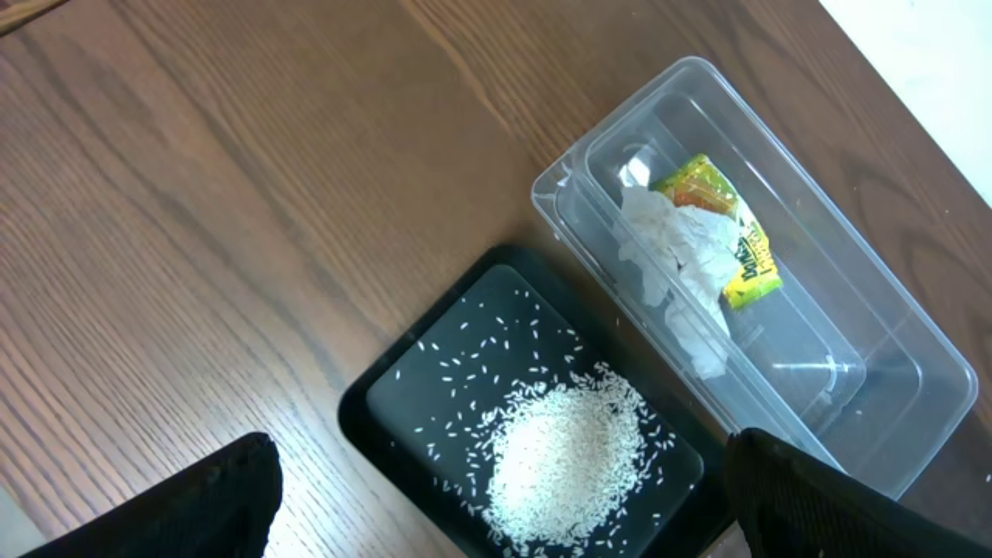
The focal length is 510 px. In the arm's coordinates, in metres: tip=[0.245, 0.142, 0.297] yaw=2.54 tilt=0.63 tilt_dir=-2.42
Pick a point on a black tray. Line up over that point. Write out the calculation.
Black tray: at (397, 402)
Going straight down, the gripper lands at: (426, 381)
Offset right in the image ≈ -0.023 m
Offset up in the image ≈ -0.017 m
Image right, in the arm's axes = (cos(yaw), sin(yaw)) = (cos(2.54), sin(2.54)) = (-0.824, 0.566)
Image up, in the arm's axes = (-sin(yaw), cos(yaw)) = (-0.566, -0.824)
Move = offset right * image right + offset up * image up = -0.023 * (-0.824, 0.566) + (-0.017) * (-0.566, -0.824) = (0.029, 0.001) m
Goal = tip + move = (0.245, 0.142) + (0.029, 0.001) = (0.274, 0.143) m
Length of the move = sqrt(0.029^2 + 0.001^2) = 0.029 m
Already lined up (within 0.02 m)? 0.029 >= 0.02, so no
